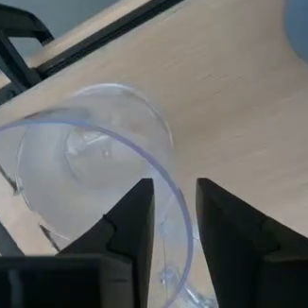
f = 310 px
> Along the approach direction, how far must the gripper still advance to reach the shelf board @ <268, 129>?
Estimated 4.6 centimeters.
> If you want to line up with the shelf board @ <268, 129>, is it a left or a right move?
Easy: right.
